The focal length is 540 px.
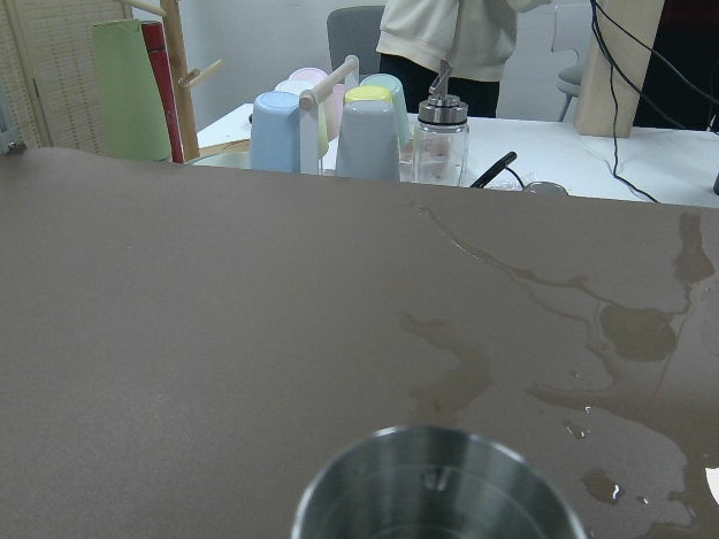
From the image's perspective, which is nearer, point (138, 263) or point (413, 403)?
point (413, 403)

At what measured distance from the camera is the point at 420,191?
20.18 inches

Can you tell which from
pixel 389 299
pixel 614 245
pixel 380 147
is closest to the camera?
pixel 389 299

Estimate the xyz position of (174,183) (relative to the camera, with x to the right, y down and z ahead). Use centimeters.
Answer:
(-17.9, -8.4, 52.0)

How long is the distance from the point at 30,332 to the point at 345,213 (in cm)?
25.2

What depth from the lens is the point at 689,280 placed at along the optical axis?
1.238 feet

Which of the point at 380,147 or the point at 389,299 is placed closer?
the point at 389,299

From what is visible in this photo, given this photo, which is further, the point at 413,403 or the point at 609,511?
the point at 413,403

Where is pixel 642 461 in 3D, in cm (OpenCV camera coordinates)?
(12.8, 8.7, 24.0)

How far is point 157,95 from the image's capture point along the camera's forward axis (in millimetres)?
613

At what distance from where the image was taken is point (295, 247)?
41.1 cm

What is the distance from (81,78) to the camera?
1.411 meters

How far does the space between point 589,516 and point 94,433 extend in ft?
0.725

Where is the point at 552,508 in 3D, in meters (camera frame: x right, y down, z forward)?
(0.079, 0.098, 0.218)

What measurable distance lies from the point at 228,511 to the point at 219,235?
0.252m

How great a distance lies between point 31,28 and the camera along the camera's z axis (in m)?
1.249

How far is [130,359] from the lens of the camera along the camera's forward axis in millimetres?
296

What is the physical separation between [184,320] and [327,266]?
108 mm

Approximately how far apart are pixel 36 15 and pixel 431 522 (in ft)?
4.857

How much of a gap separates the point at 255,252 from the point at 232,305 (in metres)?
0.070

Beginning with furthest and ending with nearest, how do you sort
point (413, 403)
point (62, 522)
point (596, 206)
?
1. point (596, 206)
2. point (413, 403)
3. point (62, 522)

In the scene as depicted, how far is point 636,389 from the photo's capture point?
11.05 inches

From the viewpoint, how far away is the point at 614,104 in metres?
0.976
